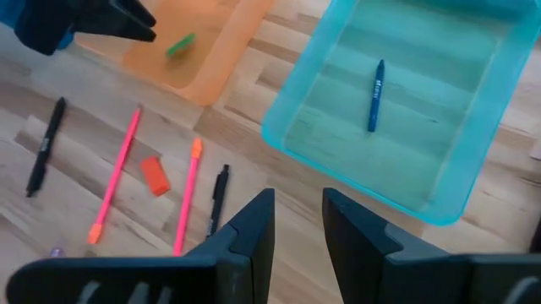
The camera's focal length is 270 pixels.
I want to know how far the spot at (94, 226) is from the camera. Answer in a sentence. The distance from the camera to the spot at (94, 226) is 33.8 cm.
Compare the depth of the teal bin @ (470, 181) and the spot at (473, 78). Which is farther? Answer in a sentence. Of the two, the teal bin @ (470, 181) and the spot at (473, 78), the farther is the spot at (473, 78).
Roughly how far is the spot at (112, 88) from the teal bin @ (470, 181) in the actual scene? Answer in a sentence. The teal bin @ (470, 181) lies at a distance from the spot at (112, 88) of about 44.5 cm.
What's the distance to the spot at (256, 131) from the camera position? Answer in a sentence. The spot at (256, 131) has a depth from the camera of 33.7 cm.
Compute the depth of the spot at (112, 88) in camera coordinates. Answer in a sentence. The camera sees the spot at (112, 88) at a depth of 39.0 cm.
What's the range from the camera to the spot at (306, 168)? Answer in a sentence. Looking through the camera, the spot at (306, 168) is about 31.5 cm away.
